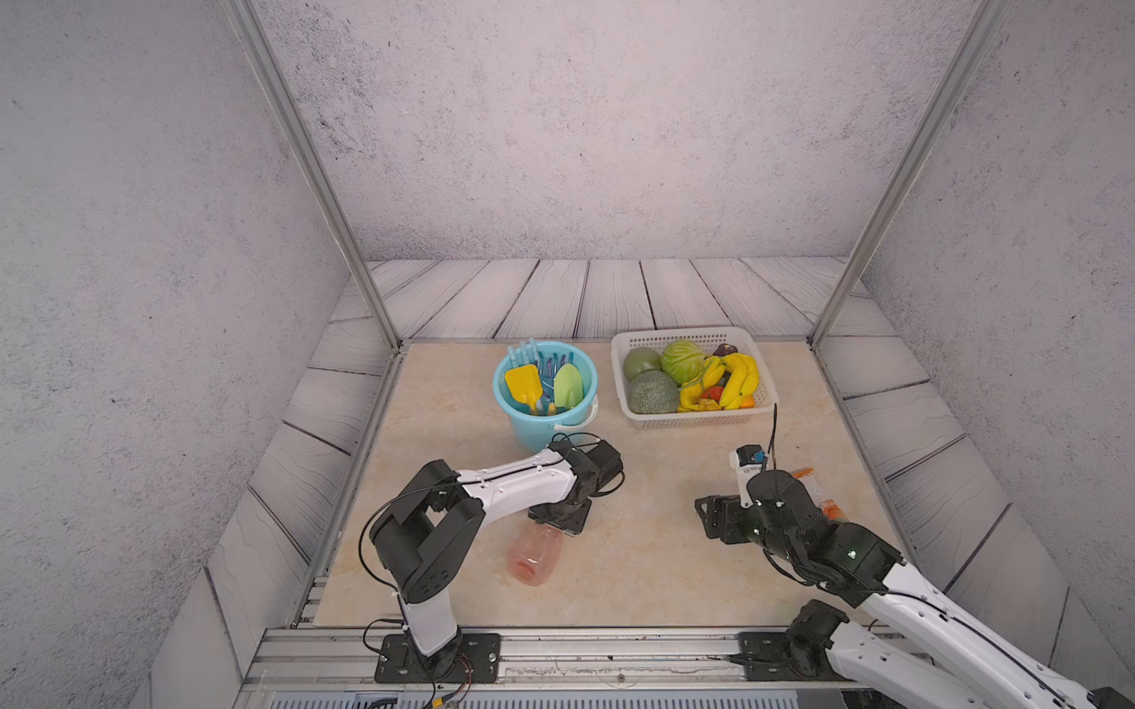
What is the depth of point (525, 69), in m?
0.791
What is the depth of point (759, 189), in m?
0.950
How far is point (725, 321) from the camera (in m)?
1.231
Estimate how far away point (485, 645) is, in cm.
75.8
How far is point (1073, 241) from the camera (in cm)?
61.1
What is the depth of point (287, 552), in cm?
82.7
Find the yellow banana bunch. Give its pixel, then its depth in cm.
(743, 380), 98.8 cm
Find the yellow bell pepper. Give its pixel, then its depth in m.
(690, 394), 1.044 m
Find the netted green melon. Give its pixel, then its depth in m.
(650, 391), 0.973 m
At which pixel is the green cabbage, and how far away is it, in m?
(683, 361), 1.007 m
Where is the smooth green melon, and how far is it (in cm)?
(638, 360), 109.0 cm
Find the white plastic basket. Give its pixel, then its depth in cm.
(742, 338), 110.4 cm
